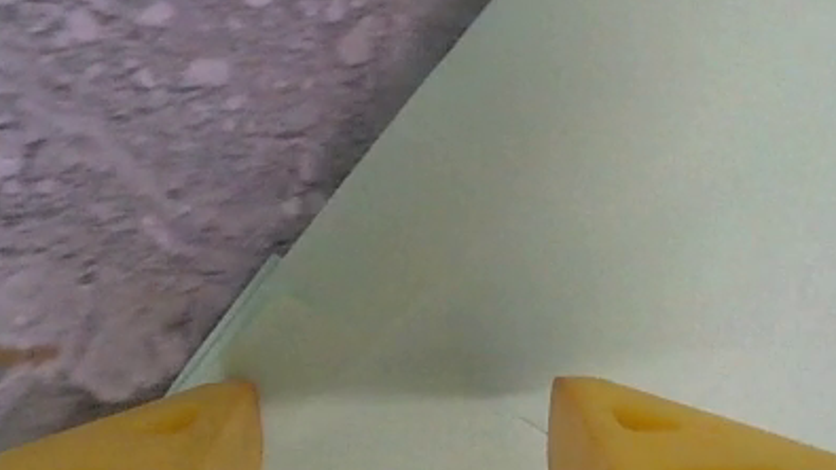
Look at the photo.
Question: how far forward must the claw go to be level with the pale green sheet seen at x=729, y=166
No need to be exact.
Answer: 2 cm

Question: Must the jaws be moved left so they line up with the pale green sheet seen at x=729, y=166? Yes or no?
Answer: no

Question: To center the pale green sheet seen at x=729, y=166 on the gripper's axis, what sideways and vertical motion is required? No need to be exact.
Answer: right: 4 cm, up: 2 cm

